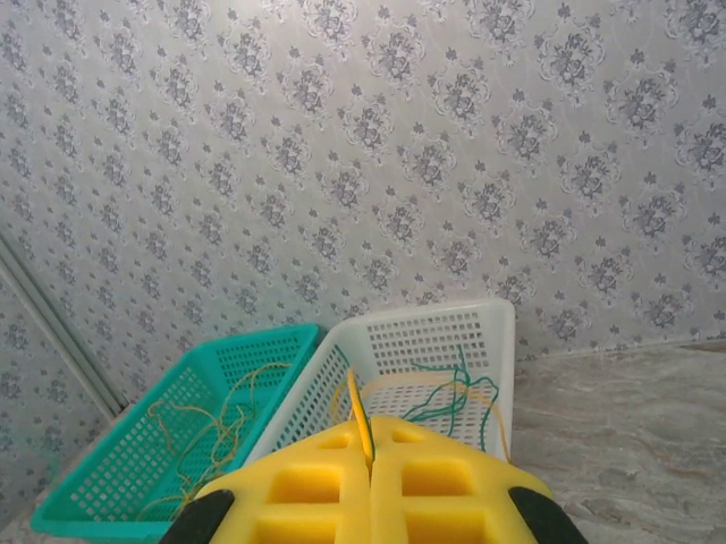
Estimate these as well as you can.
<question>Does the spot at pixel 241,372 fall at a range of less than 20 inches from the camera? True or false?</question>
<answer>False</answer>
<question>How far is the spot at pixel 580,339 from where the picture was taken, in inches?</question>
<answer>23.6</answer>
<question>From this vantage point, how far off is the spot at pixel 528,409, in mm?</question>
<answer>529</answer>
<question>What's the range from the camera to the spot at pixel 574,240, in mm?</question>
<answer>540</answer>
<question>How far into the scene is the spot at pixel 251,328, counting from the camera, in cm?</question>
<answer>74.8</answer>
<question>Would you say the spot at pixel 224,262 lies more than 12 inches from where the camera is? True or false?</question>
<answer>True</answer>
